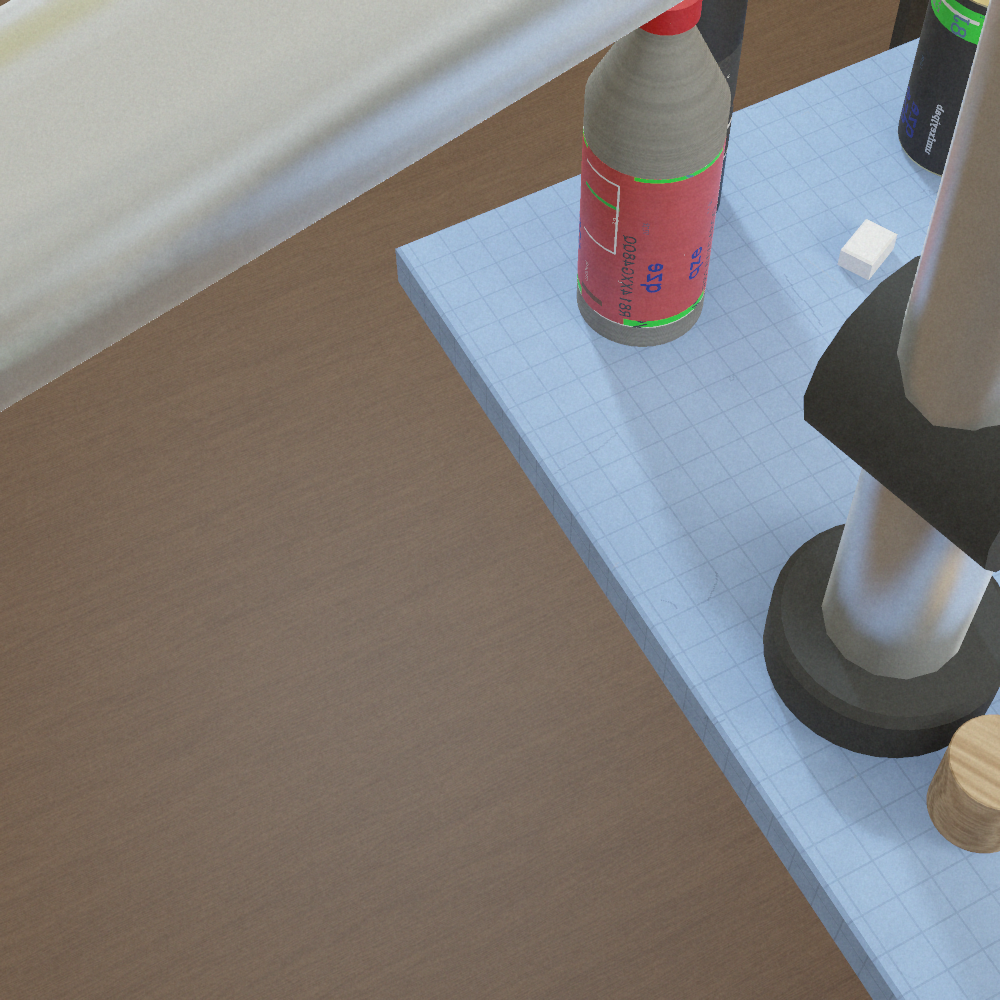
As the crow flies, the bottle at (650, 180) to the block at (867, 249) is 17cm.
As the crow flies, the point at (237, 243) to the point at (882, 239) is 63cm.
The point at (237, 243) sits 30cm from the camera.
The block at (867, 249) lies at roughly 87cm from the camera.
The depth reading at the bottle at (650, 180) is 75cm.
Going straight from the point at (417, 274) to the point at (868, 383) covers 35cm.
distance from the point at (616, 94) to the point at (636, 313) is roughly 13cm
